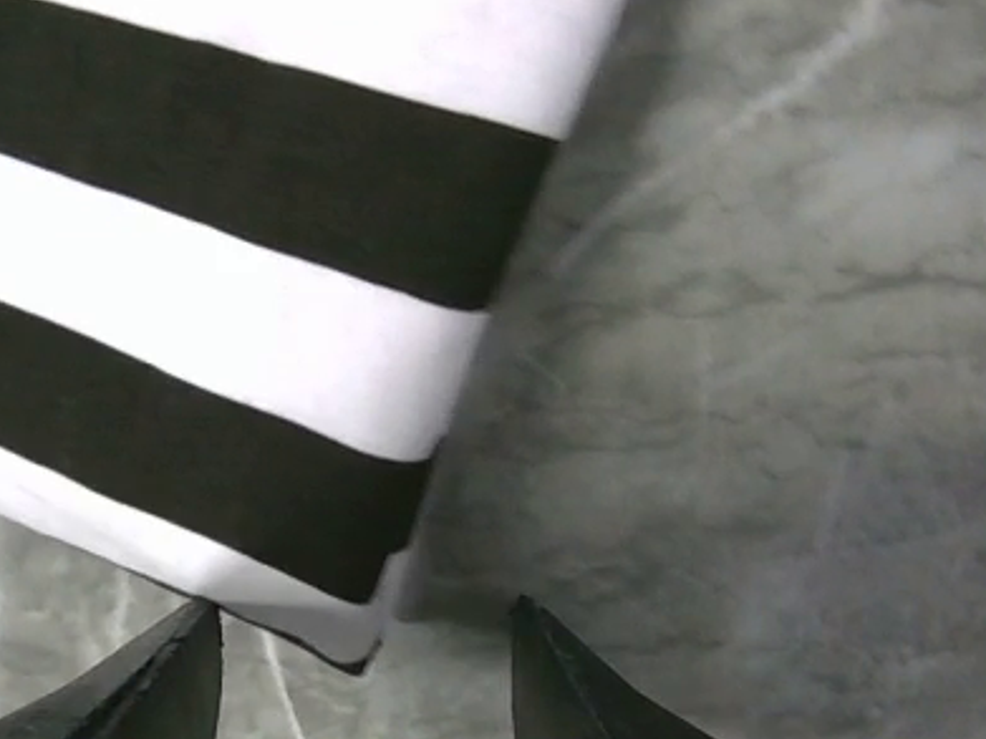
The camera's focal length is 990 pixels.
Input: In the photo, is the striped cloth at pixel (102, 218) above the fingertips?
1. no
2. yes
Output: 2.
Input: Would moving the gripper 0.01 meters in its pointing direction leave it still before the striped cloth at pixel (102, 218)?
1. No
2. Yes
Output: 2.
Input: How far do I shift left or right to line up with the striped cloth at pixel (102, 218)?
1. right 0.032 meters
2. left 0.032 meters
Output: 2.
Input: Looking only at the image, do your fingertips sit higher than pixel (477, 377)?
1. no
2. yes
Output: 1.
